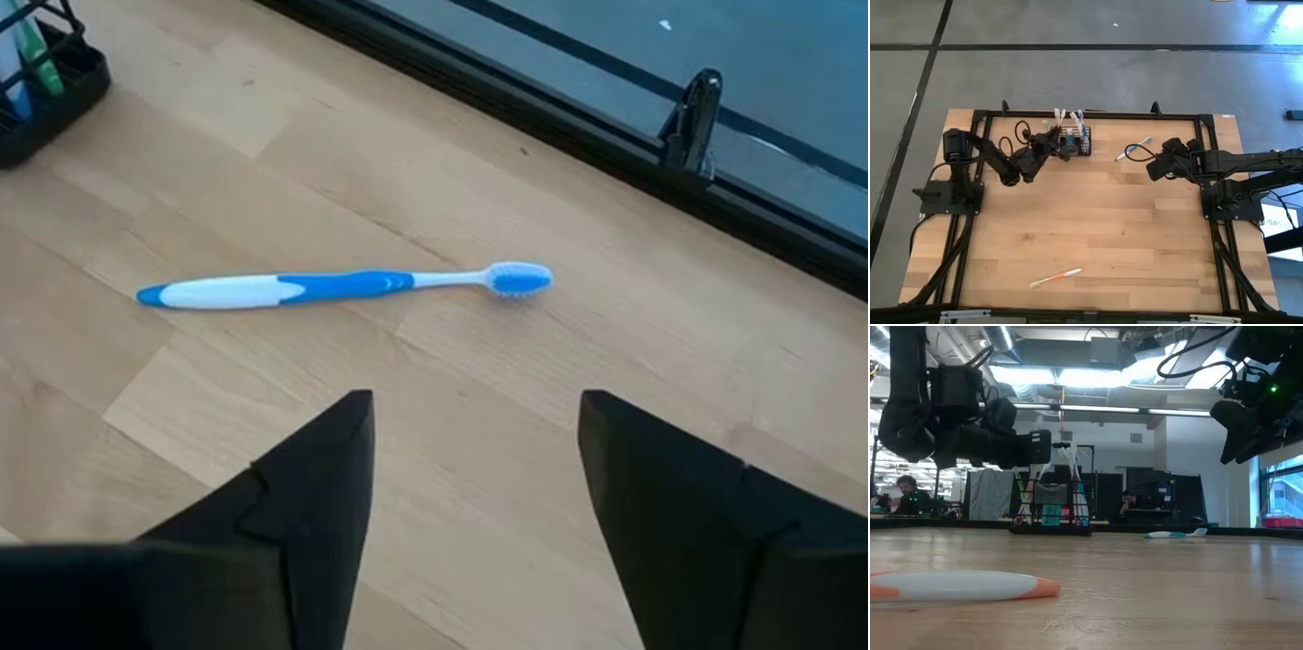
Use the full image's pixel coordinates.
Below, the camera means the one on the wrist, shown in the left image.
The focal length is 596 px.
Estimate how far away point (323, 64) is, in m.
0.335
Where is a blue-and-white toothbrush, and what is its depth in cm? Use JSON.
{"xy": [342, 286], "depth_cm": 26.2}
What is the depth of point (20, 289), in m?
0.251
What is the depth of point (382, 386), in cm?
25.2
